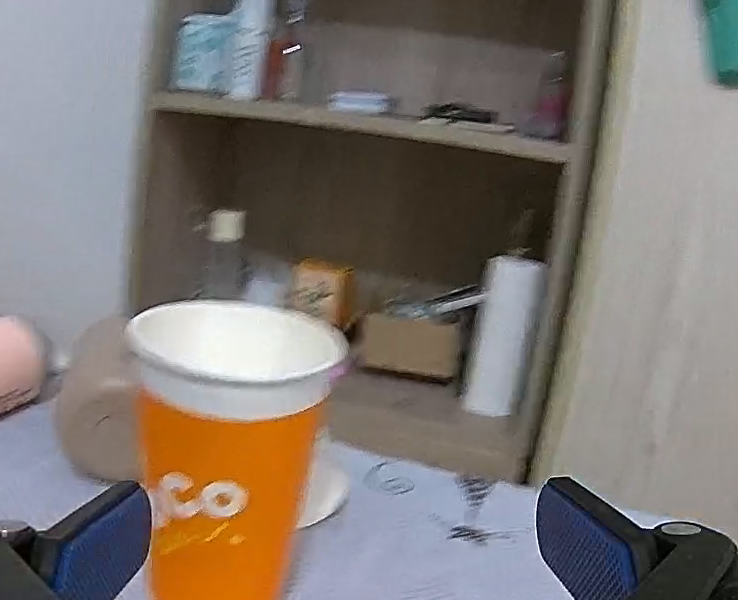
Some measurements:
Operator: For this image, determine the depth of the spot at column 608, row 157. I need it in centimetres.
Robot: It's roughly 65.6 centimeters from the lens.
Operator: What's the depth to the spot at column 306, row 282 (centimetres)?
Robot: It's 99.8 centimeters away.
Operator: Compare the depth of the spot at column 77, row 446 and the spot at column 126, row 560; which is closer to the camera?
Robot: The spot at column 126, row 560 sits closer.
